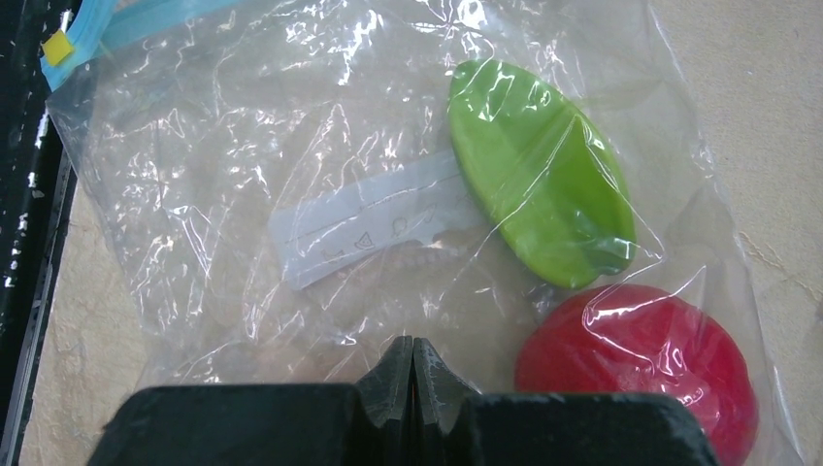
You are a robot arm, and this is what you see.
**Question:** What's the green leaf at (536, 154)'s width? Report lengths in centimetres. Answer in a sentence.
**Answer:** The true width of the green leaf at (536, 154) is 4.5 cm.

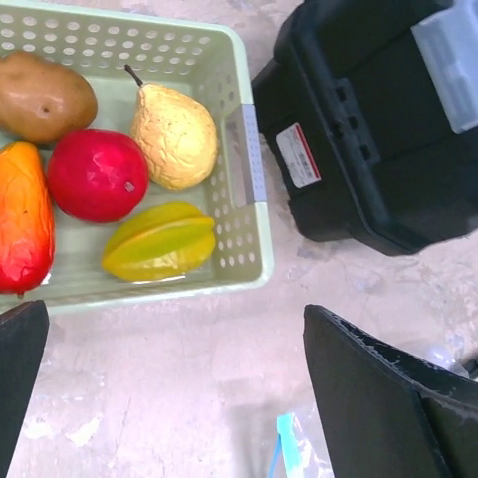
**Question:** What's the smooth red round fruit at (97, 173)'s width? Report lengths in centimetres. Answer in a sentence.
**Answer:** The true width of the smooth red round fruit at (97, 173) is 7.2 cm.

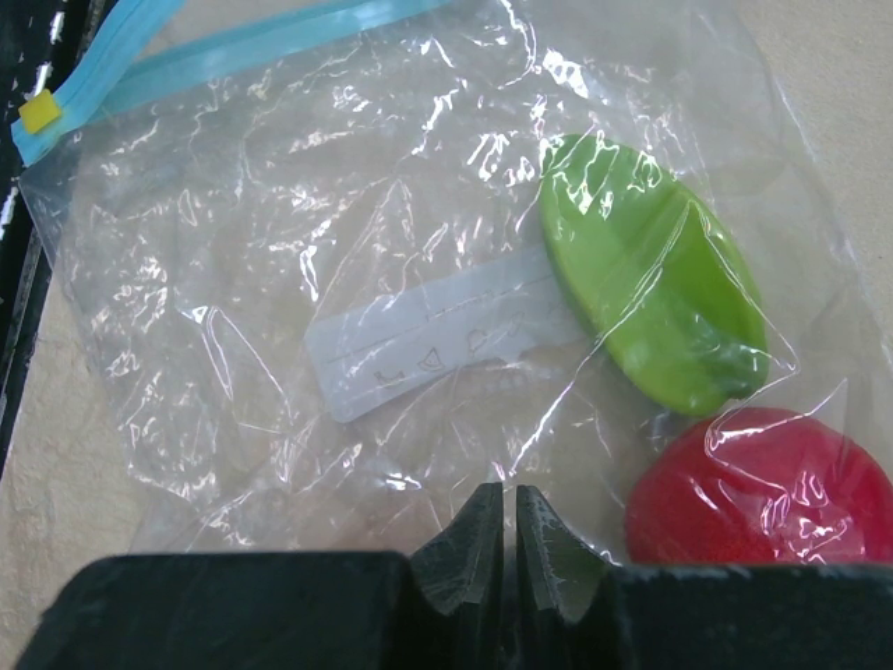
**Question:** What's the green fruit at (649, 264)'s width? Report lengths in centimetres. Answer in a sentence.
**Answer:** The true width of the green fruit at (649, 264) is 4.7 cm.

